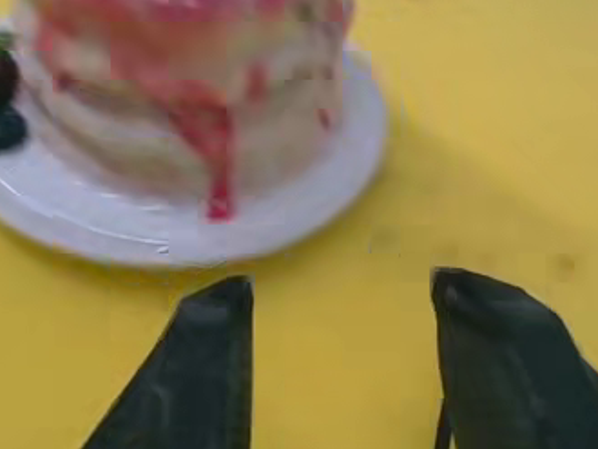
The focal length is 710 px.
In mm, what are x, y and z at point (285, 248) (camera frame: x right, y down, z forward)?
(-4, 6, 185)

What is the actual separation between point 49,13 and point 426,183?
4.36 inches

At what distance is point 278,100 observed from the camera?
6.37 inches

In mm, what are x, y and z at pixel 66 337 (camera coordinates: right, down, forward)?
(-54, 26, 161)

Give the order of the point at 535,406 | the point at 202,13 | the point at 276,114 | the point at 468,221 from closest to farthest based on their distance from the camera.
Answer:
the point at 535,406, the point at 202,13, the point at 276,114, the point at 468,221

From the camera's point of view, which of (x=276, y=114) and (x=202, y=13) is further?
(x=276, y=114)

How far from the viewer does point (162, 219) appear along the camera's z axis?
0.549 feet

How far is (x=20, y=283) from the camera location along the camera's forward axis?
0.169 metres

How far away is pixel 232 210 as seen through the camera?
17.1 cm

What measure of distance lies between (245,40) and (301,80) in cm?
2.0

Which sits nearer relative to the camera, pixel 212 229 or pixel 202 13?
pixel 202 13

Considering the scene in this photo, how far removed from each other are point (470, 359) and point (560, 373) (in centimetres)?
1.3

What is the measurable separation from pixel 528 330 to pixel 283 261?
109 mm

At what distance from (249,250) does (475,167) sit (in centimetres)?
8.1

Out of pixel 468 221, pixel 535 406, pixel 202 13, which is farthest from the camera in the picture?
pixel 468 221

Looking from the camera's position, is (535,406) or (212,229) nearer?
(535,406)

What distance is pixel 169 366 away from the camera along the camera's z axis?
75 millimetres

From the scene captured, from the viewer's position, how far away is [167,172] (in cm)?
16.5

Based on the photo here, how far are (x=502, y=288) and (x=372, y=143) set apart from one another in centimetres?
10.9

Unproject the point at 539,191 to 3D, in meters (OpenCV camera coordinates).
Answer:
(0.069, -0.010, 0.207)

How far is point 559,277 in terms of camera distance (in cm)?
18.7

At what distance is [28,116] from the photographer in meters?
0.179

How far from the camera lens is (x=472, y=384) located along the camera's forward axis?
0.083 m
